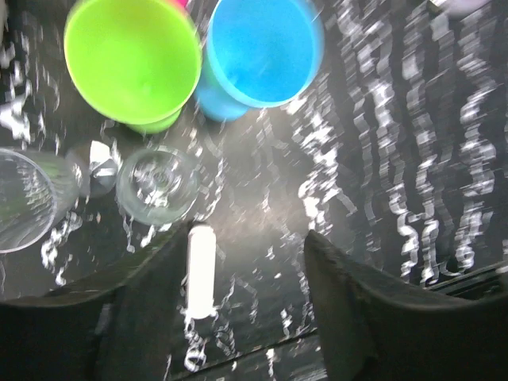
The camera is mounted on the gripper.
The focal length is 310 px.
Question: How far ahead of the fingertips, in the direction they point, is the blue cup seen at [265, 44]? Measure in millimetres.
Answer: 193 mm

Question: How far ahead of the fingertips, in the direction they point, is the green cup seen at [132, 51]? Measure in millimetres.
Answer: 136 mm

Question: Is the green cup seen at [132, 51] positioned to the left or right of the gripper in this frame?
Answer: Left

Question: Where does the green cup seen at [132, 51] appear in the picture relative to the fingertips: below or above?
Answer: Above

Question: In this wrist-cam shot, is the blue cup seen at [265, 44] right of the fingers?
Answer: Yes

